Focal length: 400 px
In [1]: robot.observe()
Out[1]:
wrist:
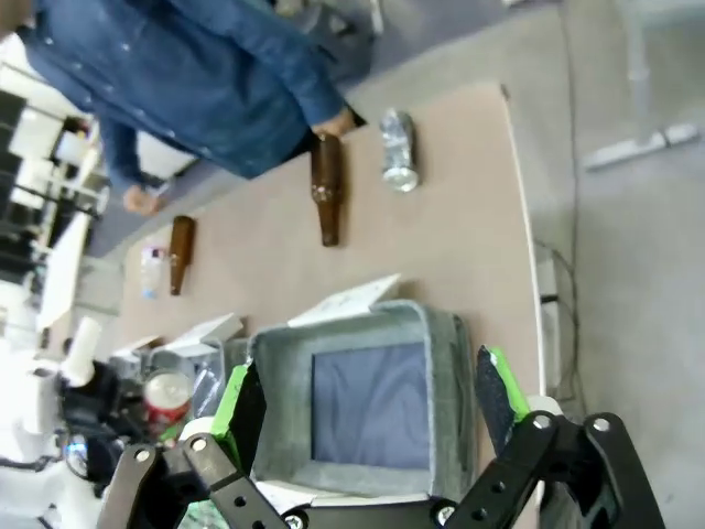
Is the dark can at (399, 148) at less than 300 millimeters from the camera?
No
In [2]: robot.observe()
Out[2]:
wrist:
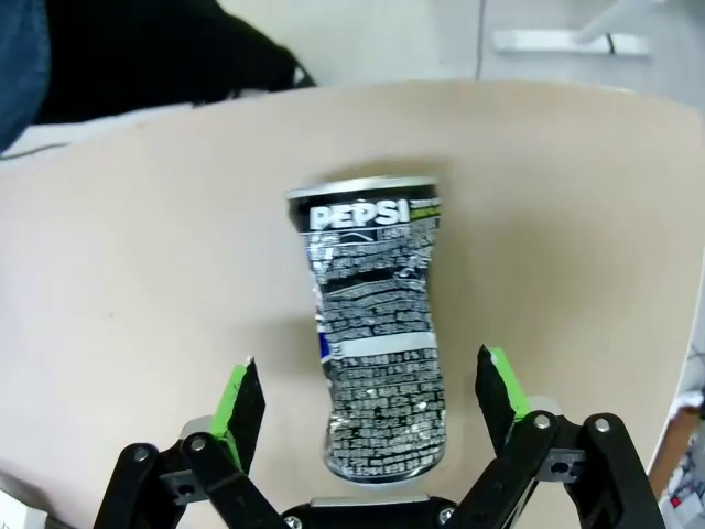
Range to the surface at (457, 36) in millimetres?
859 millimeters
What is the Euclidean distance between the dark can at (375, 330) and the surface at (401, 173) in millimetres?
65 millimeters
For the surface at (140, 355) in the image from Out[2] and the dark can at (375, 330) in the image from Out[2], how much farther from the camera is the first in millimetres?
71 millimeters
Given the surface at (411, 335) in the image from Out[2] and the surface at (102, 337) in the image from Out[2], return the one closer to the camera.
The surface at (411, 335) in the image from Out[2]
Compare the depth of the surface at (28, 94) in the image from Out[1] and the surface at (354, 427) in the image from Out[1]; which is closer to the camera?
The surface at (354, 427) in the image from Out[1]
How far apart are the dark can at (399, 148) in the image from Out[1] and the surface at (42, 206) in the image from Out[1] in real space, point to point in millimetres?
6203 millimeters
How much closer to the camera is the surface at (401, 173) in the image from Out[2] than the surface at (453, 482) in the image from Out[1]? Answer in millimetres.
203 millimeters
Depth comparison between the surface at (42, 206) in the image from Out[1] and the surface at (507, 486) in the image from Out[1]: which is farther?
The surface at (42, 206) in the image from Out[1]
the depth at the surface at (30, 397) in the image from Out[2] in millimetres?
240 millimeters
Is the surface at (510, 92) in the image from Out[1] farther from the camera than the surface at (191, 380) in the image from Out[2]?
Yes
